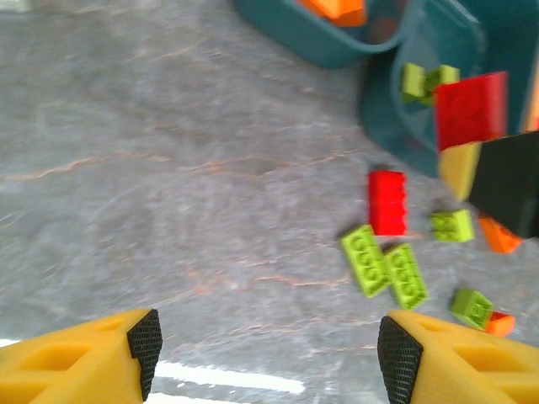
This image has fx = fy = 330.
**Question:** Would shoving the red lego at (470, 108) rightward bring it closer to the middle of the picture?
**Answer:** No.

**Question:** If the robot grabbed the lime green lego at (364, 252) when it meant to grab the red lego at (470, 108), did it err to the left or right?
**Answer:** Left.

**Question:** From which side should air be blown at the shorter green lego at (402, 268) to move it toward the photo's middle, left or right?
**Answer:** Right.

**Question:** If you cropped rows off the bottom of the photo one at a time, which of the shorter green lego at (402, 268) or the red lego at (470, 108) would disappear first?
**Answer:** The shorter green lego.

